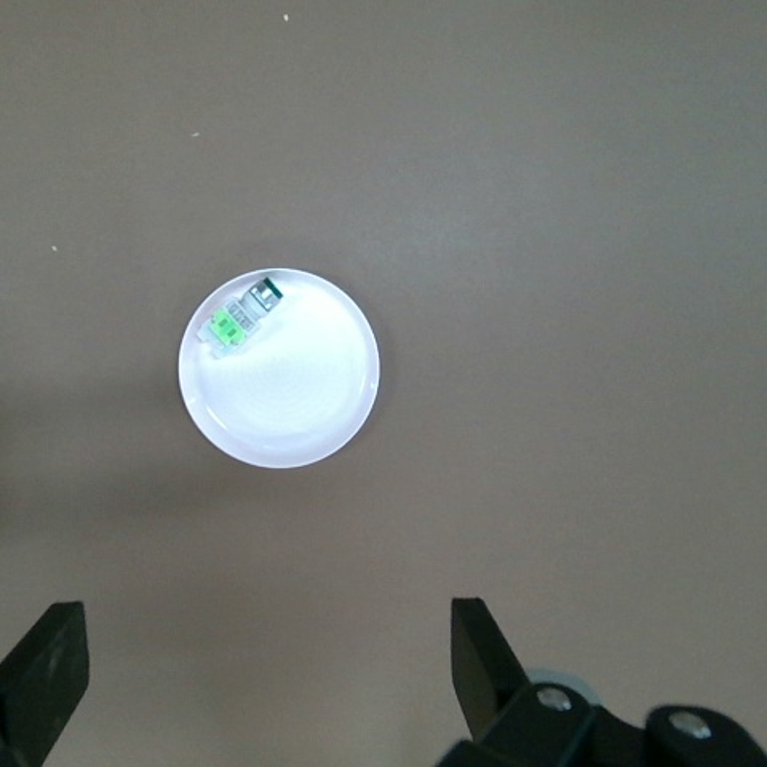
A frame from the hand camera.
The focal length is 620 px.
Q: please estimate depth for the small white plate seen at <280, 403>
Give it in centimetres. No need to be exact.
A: Approximately 59 cm.
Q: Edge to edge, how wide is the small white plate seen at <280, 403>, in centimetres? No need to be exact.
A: Something like 18 cm.
